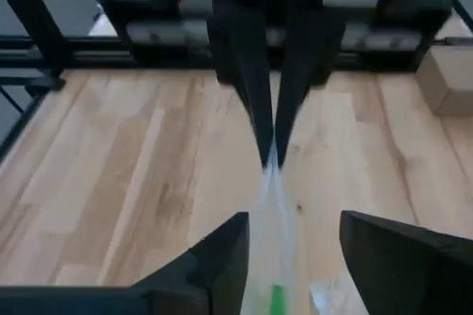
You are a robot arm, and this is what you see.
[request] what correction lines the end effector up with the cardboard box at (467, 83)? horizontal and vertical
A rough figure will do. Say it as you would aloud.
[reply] two hundred seventy-seven millimetres right, twenty-one millimetres up
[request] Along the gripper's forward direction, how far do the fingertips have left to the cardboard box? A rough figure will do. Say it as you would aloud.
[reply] three hundred fifty-two millimetres
